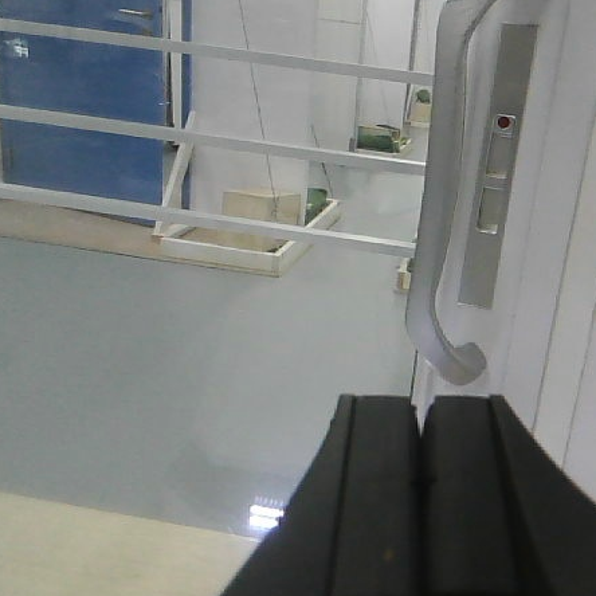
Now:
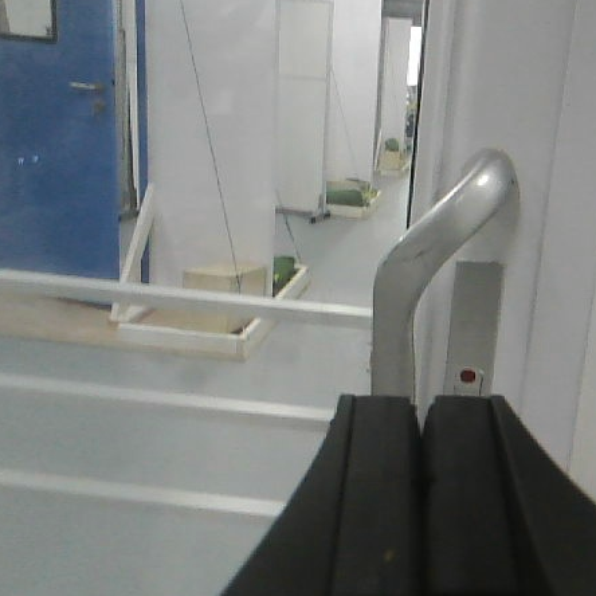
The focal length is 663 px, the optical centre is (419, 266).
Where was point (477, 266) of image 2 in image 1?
[516, 27]
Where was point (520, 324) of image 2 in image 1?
[548, 78]
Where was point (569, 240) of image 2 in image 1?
[591, 6]
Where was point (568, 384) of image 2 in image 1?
[584, 134]
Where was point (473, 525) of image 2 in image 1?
on the gripper
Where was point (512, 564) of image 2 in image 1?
on the gripper
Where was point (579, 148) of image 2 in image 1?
out of view
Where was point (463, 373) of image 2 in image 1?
[501, 122]
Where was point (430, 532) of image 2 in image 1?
on the gripper
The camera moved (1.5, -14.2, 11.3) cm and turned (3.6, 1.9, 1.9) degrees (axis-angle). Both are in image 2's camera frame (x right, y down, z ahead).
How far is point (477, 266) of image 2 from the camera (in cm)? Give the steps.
Match in image 1: (516, 27)
Lens distortion: small
With the camera's turn undone = (516, 27) rotated by (-3.6, -1.9, -1.9) degrees = (485, 71)
Parallax in y = 71 − 266 = -195 px
Pixels from centre = 71 − 266 = -195 px
Depth = (focal length × move down − pixels from centre × move ahead) / parallax = (663 × (-14.2) − (-195) × 11.3) / (-195) = (-9414.6 − (-2203.5)) / (-195) = -7211.1 / (-195) = 37.0 cm
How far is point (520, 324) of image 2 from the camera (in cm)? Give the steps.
Match in image 1: (548, 78)
Lens distortion: small
With the camera's turn undone = (548, 78) rotated by (-3.6, -1.9, -1.9) degrees = (518, 120)
Parallax in y = 120 − 324 = -204 px
Pixels from centre = 120 − 266 = -146 px
Depth = (focal length × move down − pixels from centre × move ahead) / parallax = (663 × (-14.2) − (-146) × 11.3) / (-204) = (-9414.6 − (-1649.8)) / (-204) = -7764.8 / (-204) = 38.1 cm
